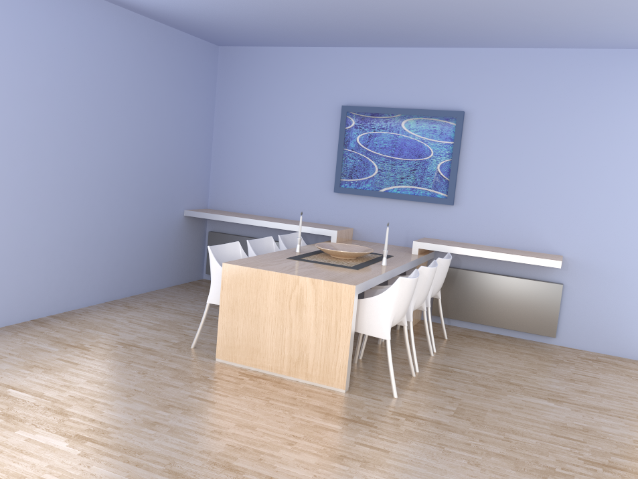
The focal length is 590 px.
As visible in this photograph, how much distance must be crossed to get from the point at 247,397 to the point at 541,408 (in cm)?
195

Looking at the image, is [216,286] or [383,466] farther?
[216,286]

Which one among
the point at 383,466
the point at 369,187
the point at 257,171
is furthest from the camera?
the point at 257,171

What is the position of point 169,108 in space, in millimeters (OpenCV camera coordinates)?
(-1532, -1347, 6085)

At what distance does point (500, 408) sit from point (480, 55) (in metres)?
3.35

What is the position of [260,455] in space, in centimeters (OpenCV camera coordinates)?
(-29, 108, 297)

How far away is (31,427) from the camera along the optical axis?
9.96 ft

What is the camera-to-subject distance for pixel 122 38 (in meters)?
5.35

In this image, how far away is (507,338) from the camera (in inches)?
222

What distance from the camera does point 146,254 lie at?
6060mm

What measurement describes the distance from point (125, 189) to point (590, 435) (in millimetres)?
4370

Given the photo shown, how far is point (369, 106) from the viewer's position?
610 cm

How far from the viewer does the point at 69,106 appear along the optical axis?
4900mm

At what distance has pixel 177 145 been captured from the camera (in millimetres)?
6291

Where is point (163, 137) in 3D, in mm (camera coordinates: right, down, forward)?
(-1588, -1040, 6062)

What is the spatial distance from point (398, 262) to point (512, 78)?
213 cm

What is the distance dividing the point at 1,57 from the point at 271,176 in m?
2.98

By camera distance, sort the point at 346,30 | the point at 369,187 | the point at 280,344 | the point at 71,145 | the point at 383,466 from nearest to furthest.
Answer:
the point at 383,466 → the point at 280,344 → the point at 71,145 → the point at 346,30 → the point at 369,187

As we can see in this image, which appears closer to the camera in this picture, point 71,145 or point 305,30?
point 71,145

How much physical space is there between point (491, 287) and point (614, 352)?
1.21 m

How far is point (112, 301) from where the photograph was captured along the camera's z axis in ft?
18.6

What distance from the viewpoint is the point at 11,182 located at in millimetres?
4495

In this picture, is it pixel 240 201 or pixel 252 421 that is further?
pixel 240 201
